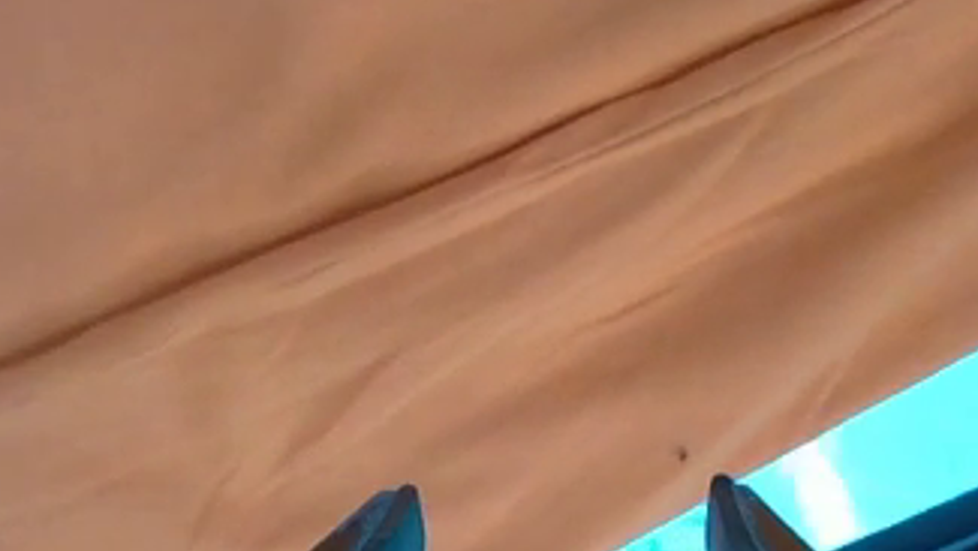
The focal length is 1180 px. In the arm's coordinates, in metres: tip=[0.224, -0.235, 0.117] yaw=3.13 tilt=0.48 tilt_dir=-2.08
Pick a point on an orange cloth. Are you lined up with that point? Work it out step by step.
Orange cloth: at (197, 88)
Spot straight below the gripper: (435, 222)
Error right in the image ≈ -0.044 m
Error up in the image ≈ 0.030 m
Image right, in the arm's axes = (cos(yaw), sin(yaw)) = (cos(3.13), sin(3.13)) = (-1.000, 0.012)
Image up, in the arm's axes = (-sin(yaw), cos(yaw)) = (-0.012, -1.000)
Move = error right × image right + error up × image up = -0.044 × (-1.000, 0.012) + 0.030 × (-0.012, -1.000) = (0.044, -0.031) m
New position = tip + move = (0.224, -0.235) + (0.044, -0.031) = (0.268, -0.266) m
Distance to move = √(0.044² + (-0.031)²) = 0.054 m
Lined up (within 0.02 m)? 0.054 ≥ 0.02, so no
